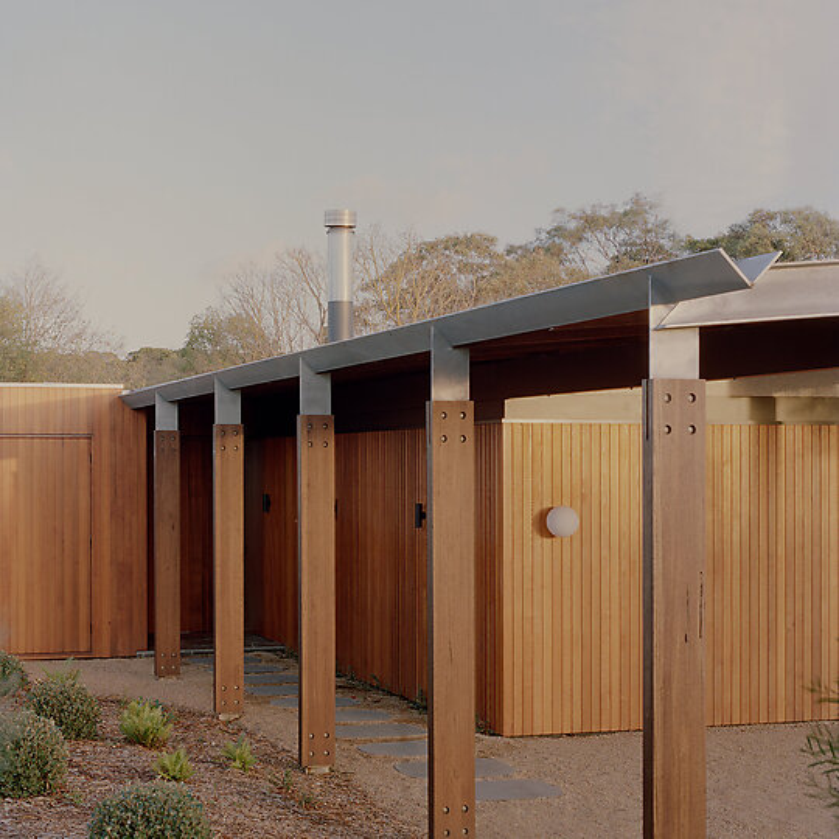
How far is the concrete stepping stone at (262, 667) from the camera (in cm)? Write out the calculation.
Edge pixels: (245, 667), (284, 670)
Actual span ≈ 35.1 cm
Span in the image = √((284 − 245)² + (670 − 667)²) = 39 px
Focal length ≈ 1270 px
Depth = focal length × actual span / span in the image = 1270 × 35.1 / 39 = 1143.0 cm
